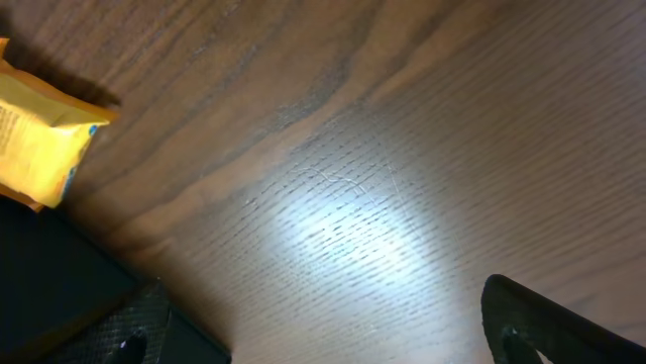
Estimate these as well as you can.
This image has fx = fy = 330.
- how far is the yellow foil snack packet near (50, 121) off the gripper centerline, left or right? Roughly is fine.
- left 5 inches
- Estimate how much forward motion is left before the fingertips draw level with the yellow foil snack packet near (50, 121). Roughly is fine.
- 3 inches
